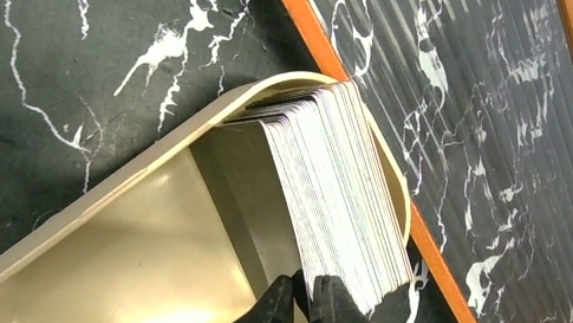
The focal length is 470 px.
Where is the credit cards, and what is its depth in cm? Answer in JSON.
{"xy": [336, 179], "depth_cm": 16.5}
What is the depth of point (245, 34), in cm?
19.9
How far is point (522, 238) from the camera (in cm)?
32.1
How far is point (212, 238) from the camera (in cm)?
20.4
